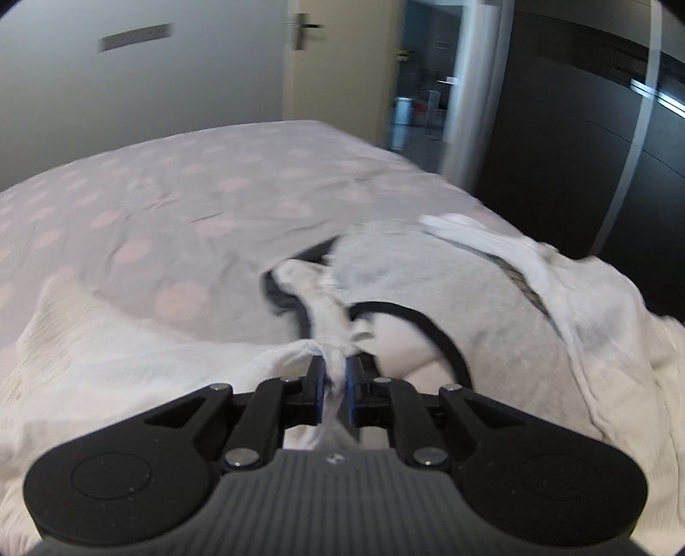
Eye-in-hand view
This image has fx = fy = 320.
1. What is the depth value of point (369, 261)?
Somewhere near 12.7 inches.
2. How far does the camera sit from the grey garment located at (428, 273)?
About 10.8 inches.
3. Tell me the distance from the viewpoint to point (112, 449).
Point (112, 449) sits about 1.9 inches away.
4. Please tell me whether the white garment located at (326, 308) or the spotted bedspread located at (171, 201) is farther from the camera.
The spotted bedspread is more distant.
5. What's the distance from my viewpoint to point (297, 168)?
The camera is 28.7 inches from point (297, 168).
